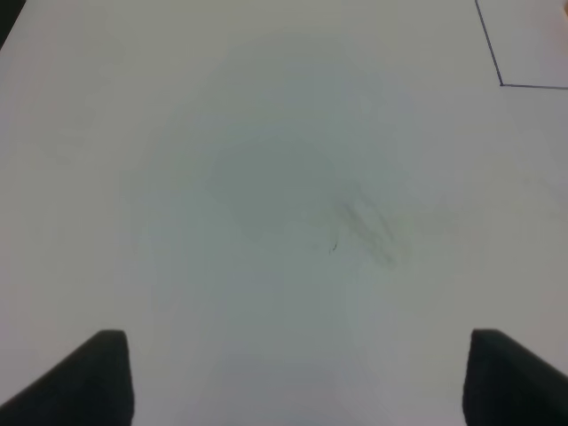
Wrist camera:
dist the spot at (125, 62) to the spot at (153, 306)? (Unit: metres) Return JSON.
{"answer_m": 0.259}
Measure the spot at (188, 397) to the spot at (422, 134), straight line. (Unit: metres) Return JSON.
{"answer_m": 0.298}
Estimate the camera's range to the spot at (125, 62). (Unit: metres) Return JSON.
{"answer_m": 0.516}
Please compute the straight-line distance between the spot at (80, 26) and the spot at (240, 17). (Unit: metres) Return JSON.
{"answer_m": 0.160}
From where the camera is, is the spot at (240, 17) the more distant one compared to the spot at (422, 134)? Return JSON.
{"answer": true}
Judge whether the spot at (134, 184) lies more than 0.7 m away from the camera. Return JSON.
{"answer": false}
